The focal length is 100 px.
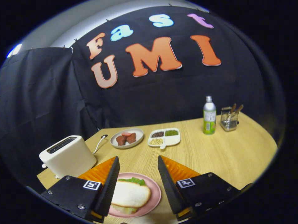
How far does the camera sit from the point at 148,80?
0.71 meters

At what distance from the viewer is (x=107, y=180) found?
0.07 m

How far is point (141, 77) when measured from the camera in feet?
2.35

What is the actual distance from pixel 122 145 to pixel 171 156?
0.24 metres

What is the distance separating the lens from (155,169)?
0.29m

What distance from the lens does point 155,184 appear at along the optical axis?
0.652 feet

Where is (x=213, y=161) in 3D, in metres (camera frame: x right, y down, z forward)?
(0.226, 0.183, 0.252)

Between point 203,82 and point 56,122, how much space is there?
1305mm

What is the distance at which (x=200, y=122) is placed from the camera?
550mm

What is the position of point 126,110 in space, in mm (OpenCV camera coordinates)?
(-197, -12, 879)

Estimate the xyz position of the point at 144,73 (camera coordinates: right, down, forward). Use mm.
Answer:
(-29, -322, 698)

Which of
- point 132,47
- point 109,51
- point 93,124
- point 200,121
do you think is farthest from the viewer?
point 93,124

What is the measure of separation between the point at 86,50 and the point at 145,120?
1069 mm

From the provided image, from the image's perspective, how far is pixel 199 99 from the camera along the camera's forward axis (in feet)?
2.11

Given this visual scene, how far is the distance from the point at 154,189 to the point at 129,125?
0.77 meters

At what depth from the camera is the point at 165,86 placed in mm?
689

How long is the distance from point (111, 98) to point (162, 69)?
54.1 cm

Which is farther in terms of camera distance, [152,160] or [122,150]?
[122,150]

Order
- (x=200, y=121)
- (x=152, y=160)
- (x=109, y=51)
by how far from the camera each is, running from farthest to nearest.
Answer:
1. (x=109, y=51)
2. (x=200, y=121)
3. (x=152, y=160)

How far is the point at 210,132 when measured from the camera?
15.66 inches

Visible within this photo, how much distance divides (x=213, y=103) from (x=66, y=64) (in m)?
1.56

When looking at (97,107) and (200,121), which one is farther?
(97,107)

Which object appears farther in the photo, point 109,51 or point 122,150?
point 109,51
